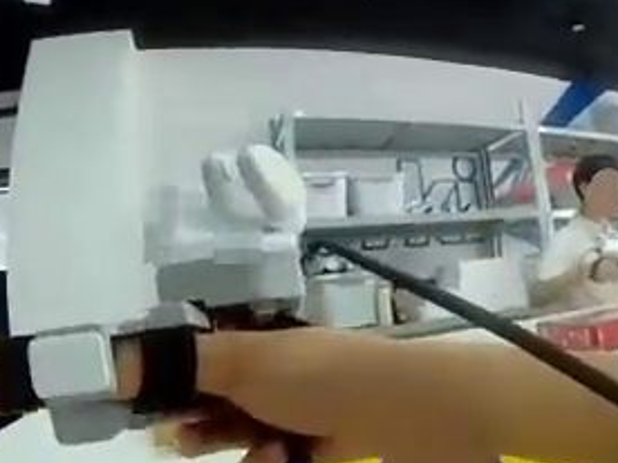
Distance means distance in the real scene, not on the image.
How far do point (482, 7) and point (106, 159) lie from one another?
251.4 cm

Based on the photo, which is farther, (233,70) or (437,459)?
(233,70)

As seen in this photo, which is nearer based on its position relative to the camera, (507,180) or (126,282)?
(126,282)

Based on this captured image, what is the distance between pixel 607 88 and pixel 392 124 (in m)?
2.60

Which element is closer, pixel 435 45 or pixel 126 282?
pixel 126 282

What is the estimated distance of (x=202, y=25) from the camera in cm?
283.7

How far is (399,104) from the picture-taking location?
10.396ft

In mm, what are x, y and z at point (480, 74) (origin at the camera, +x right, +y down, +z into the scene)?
(1271, -1237, 3378)

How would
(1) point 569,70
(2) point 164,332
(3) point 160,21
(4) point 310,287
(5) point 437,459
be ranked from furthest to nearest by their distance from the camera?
(1) point 569,70 → (3) point 160,21 → (4) point 310,287 → (2) point 164,332 → (5) point 437,459

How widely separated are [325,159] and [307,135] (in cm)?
34.5

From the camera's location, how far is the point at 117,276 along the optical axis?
248.3 centimetres

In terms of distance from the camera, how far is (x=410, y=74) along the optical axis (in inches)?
127.01

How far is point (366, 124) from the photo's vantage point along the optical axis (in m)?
2.53

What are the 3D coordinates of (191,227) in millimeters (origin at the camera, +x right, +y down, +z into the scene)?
(-51, -2, 202)

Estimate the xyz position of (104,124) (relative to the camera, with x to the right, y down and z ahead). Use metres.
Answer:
(-1.225, -0.599, 2.533)

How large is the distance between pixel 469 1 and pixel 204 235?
3098 millimetres

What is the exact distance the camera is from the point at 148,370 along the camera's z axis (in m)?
0.18

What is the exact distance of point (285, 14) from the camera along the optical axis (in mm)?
2820

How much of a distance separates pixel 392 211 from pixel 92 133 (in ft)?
5.82

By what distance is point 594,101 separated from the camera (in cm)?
362.0

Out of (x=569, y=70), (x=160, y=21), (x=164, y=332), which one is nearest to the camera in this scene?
(x=164, y=332)

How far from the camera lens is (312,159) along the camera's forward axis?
2.91m

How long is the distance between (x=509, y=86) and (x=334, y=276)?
2317mm
